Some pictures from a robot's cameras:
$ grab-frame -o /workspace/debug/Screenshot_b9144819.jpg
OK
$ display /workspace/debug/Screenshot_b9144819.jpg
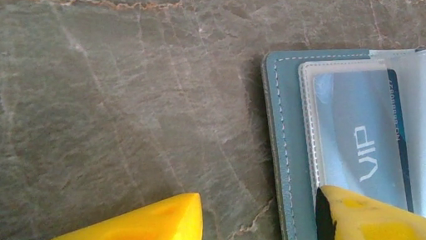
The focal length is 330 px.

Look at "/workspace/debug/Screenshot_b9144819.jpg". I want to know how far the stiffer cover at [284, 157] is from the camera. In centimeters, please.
Approx. 10.9 centimeters.

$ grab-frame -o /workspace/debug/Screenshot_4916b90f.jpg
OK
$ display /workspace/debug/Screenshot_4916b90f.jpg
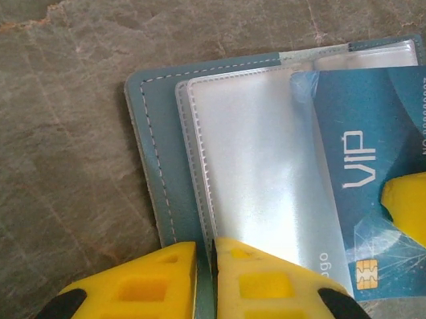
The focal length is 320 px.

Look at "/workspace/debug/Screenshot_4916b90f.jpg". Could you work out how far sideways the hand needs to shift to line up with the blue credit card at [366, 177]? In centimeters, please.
5.7 centimeters to the right.

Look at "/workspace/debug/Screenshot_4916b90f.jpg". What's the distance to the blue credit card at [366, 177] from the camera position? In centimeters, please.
Approx. 11.2 centimeters.

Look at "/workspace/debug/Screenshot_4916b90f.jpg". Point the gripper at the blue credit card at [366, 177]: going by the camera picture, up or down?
Up.

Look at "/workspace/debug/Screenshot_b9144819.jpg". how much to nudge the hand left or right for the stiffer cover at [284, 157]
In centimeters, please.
0.7 centimeters to the right.

